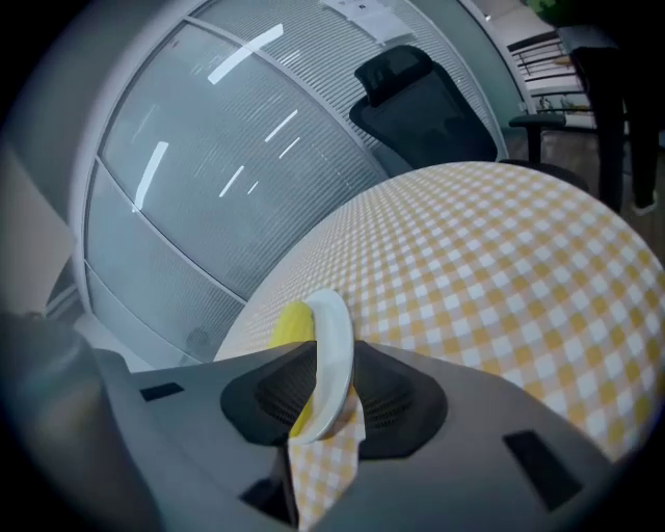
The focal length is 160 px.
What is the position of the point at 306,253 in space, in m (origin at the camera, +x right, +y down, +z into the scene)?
(-0.082, -0.041, 0.472)

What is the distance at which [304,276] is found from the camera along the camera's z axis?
345 millimetres

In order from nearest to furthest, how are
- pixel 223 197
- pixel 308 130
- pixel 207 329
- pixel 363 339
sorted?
pixel 363 339 → pixel 308 130 → pixel 223 197 → pixel 207 329

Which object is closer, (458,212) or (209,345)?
(458,212)

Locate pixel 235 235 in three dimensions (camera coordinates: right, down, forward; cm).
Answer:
(-50.2, -16.1, 72.6)

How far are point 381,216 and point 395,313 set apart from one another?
189 mm

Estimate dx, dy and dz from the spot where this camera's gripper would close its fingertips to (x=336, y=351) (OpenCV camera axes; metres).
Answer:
(0.010, 0.030, 0.035)

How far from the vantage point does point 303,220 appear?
751mm

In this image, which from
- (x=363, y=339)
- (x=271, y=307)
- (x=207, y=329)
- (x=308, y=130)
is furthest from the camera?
(x=207, y=329)

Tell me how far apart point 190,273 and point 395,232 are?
3.646ft

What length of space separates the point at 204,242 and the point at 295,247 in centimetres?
54.5

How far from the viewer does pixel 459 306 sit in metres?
0.091

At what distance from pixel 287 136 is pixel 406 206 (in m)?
0.671

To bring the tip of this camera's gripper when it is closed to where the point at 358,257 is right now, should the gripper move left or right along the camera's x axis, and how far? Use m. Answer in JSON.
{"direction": "right", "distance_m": 0.046}

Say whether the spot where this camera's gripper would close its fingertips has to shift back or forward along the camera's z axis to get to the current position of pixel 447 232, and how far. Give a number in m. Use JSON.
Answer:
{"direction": "forward", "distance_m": 0.031}

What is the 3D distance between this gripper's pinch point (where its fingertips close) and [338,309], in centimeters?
6.7

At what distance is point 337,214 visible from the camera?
505 millimetres

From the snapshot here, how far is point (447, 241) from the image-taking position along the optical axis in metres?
0.131

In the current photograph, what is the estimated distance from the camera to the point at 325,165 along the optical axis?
0.650 meters

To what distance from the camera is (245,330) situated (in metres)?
0.423

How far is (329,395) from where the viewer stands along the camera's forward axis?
115 millimetres

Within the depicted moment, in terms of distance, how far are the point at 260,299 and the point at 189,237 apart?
0.613 m

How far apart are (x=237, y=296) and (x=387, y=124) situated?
3.790 feet

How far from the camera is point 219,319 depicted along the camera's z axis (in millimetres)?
944

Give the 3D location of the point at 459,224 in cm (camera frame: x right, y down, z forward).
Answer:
(12.6, -4.2, 12.9)

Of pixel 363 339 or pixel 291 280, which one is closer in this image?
pixel 363 339

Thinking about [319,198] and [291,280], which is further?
[319,198]
